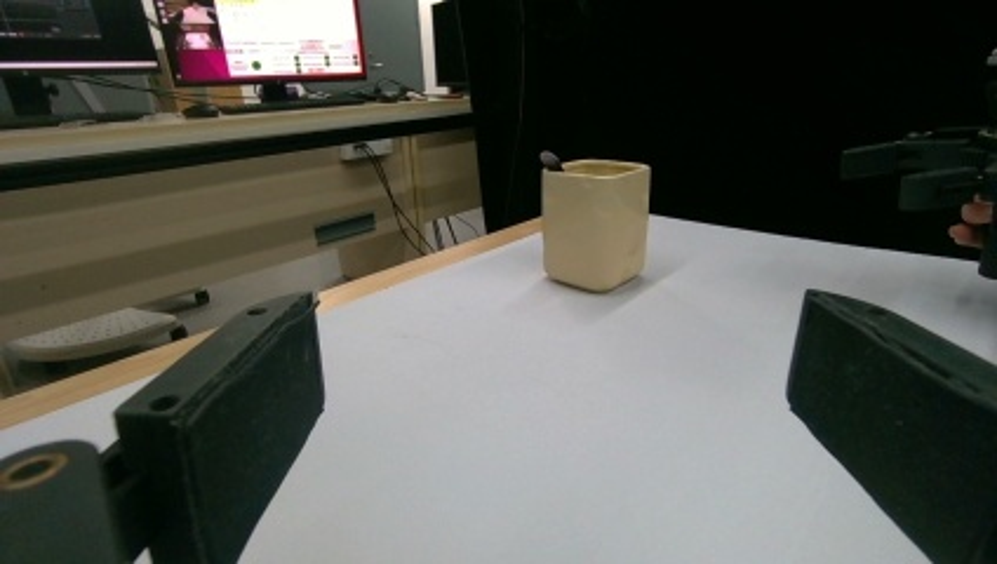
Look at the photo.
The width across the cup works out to 10 cm.
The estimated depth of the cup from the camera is 44 cm.
